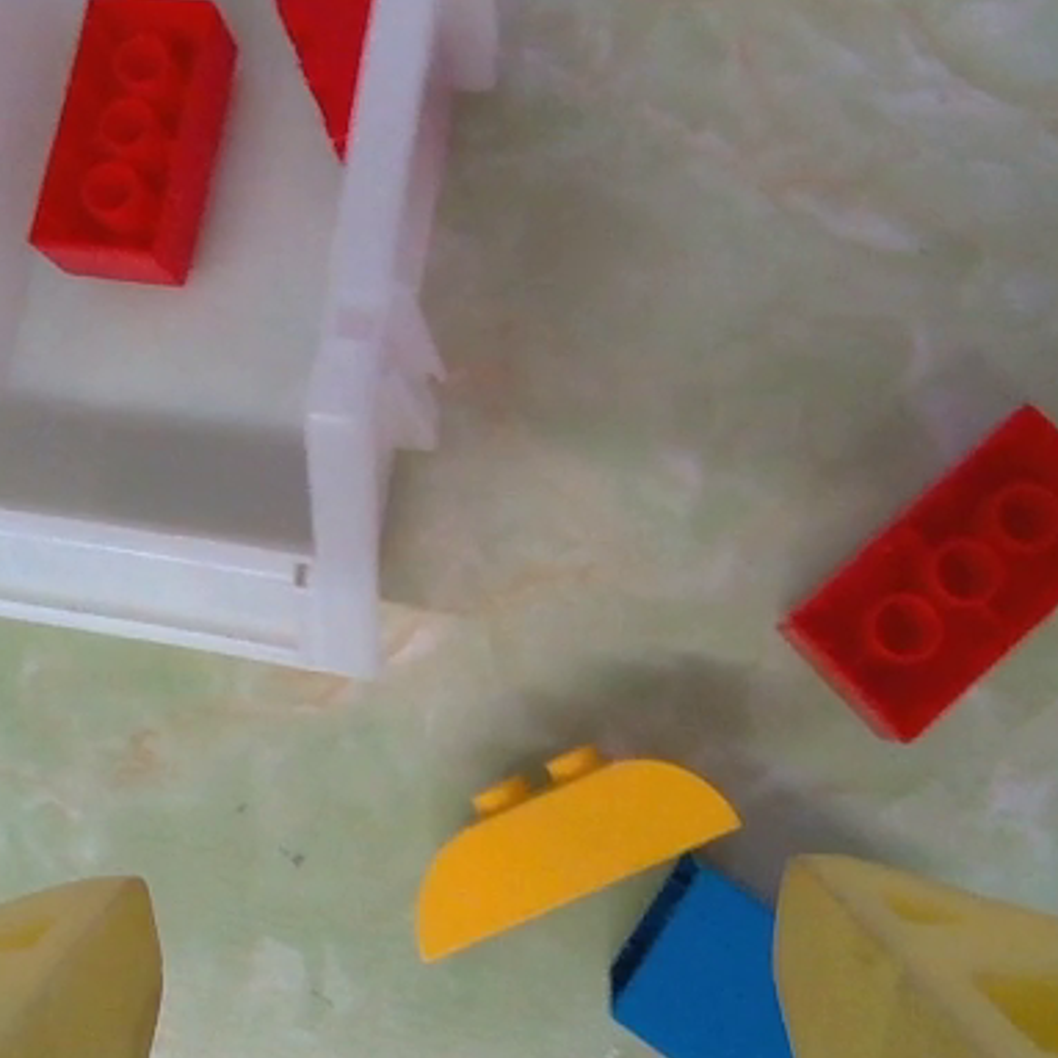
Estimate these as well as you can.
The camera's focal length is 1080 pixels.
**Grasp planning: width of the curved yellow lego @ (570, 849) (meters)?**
About 0.021 m

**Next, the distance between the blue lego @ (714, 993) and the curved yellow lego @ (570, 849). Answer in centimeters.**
About 3.5 cm

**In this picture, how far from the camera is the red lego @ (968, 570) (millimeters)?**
About 208 mm

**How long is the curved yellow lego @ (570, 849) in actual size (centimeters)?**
About 5.5 cm

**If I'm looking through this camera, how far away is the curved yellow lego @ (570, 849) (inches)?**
About 7.8 in

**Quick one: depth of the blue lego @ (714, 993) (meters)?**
About 0.190 m

